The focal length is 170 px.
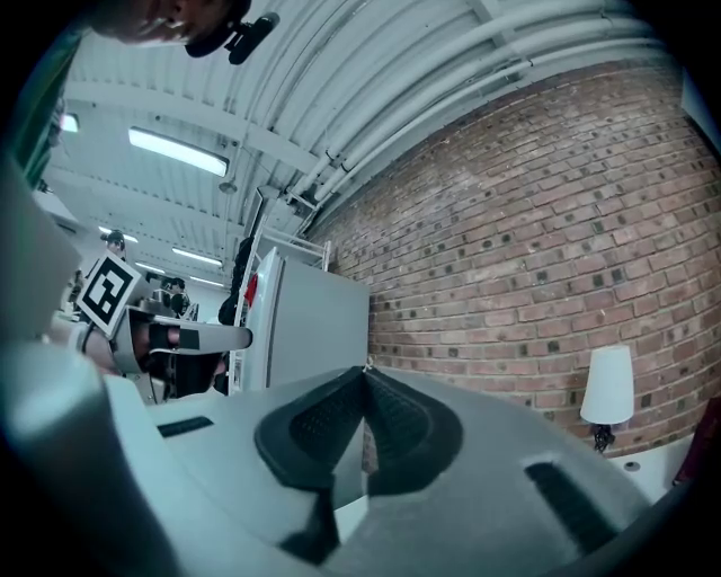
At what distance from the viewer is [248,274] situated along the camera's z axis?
971 millimetres

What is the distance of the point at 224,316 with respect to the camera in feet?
2.822

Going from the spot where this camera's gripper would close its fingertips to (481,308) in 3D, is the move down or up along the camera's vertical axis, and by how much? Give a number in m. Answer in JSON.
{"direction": "down", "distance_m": 0.037}

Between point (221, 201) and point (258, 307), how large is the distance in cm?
254.9

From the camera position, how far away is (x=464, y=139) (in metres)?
0.723

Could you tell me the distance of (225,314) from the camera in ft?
2.837

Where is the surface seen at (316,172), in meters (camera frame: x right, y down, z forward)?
(-0.406, -0.965, 1.280)

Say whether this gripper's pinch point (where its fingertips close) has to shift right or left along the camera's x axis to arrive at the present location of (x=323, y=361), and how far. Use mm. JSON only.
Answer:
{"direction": "left", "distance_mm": 160}

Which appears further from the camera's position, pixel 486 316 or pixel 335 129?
pixel 335 129

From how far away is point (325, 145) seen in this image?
1.393 meters

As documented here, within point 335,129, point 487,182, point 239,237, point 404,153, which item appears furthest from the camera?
point 239,237

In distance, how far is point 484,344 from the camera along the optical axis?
20.44 inches

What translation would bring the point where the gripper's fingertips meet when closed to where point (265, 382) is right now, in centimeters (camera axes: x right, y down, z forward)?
(-33.5, 29.1, 38.8)

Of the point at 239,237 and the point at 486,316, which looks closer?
the point at 486,316

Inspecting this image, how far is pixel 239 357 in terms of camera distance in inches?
32.77

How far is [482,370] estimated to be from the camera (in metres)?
0.498

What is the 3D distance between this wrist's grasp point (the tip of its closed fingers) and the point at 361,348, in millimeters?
776

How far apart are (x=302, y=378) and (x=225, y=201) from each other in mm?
2773

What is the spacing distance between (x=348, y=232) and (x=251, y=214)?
157.5cm

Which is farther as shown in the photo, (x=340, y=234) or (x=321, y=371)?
(x=340, y=234)

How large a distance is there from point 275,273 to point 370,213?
3.003ft

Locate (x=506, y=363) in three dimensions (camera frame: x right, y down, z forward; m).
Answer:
(0.492, 0.272, 0.445)

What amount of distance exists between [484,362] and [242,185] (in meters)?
2.843

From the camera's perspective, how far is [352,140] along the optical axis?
1040mm

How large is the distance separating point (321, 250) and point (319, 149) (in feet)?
3.572

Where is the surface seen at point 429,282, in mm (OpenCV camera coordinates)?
(313, -10, 759)

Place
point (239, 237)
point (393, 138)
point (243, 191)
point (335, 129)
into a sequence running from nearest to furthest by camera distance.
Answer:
point (393, 138), point (335, 129), point (243, 191), point (239, 237)
